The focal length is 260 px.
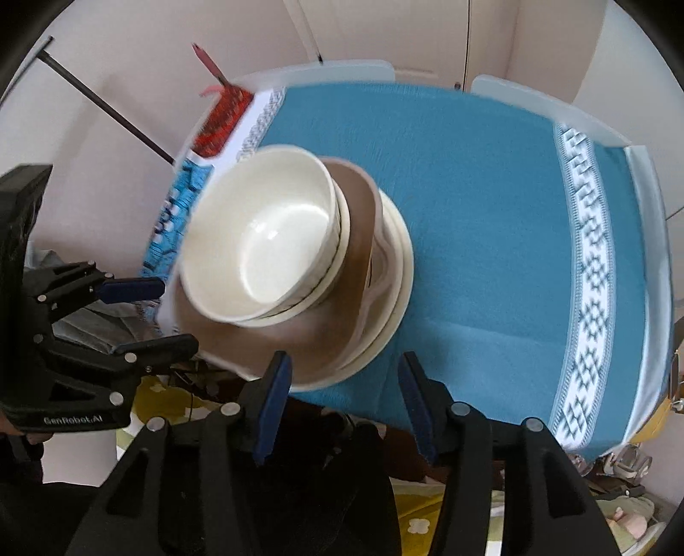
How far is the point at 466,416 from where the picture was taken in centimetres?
6.8

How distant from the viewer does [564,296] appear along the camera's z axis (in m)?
0.18

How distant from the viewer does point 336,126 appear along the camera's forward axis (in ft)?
0.84

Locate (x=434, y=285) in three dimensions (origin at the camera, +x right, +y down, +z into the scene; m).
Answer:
(0.077, -0.005, 0.204)

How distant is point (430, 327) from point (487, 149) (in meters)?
0.20

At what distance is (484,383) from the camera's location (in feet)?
0.59

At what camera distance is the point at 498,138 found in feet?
0.72

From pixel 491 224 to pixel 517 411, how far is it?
16.7cm

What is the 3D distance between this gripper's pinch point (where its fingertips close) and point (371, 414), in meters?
0.09

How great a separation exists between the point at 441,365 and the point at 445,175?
175 millimetres

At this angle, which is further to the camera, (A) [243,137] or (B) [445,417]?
(A) [243,137]

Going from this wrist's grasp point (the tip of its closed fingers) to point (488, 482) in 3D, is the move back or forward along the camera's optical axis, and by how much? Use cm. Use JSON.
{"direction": "back", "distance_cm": 8.7}

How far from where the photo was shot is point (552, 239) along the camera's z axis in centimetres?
19.0

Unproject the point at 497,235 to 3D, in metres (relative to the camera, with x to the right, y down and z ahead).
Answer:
(0.142, -0.051, 0.202)

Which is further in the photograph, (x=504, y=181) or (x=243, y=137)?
(x=243, y=137)

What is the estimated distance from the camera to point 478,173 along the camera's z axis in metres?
0.22

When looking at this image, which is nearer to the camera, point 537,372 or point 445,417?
point 445,417

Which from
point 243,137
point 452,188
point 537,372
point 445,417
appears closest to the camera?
point 445,417

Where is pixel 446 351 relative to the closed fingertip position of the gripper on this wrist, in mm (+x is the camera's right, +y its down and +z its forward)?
(83, 11, 64)

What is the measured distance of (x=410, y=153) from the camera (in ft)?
0.76

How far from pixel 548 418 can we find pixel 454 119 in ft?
1.07

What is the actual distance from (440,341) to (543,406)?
122mm

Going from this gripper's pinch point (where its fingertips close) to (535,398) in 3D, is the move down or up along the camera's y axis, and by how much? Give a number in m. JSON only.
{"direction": "down", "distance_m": 0.056}

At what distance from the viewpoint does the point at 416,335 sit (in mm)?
200

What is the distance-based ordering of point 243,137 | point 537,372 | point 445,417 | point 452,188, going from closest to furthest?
point 445,417 < point 537,372 < point 452,188 < point 243,137

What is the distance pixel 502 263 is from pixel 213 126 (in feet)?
1.27

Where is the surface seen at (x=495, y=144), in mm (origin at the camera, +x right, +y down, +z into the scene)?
(171, -162, 217)
